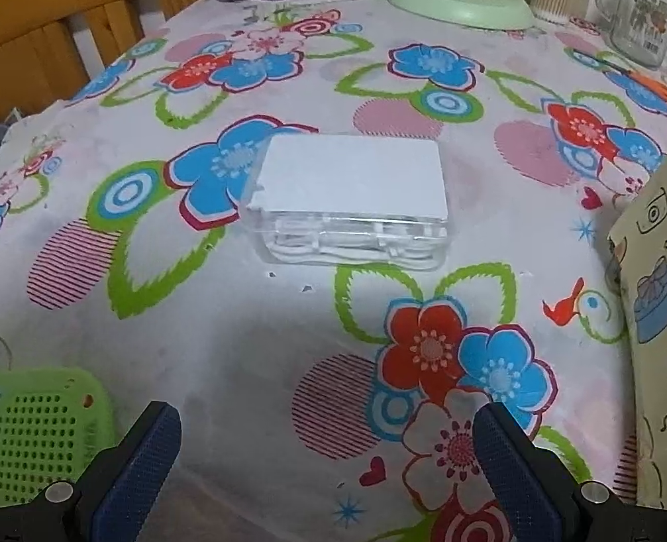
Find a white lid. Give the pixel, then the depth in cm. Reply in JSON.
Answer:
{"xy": [352, 198], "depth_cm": 15.4}

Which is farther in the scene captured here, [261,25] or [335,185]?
[261,25]

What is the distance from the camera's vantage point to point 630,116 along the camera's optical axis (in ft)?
0.839

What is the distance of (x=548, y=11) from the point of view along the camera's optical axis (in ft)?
1.272

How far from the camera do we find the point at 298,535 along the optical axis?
4.29 inches

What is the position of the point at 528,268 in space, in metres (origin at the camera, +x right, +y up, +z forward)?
(0.087, 0.002, 0.167)

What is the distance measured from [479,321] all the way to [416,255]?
0.037 metres

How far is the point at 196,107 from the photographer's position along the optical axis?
10.25 inches

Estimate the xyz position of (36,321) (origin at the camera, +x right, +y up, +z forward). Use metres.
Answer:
(-0.145, -0.022, 0.160)

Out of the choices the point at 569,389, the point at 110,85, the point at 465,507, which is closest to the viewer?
the point at 465,507

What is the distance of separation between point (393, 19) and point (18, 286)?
397 millimetres

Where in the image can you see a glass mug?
[644,9]

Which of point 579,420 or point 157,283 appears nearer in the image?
point 579,420

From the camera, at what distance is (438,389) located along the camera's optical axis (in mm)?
137

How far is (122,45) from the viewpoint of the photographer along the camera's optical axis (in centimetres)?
56.4

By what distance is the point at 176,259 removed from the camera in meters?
0.177

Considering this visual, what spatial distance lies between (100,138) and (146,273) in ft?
0.491

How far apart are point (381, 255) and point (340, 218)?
0.026 meters

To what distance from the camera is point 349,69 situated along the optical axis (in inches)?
11.01
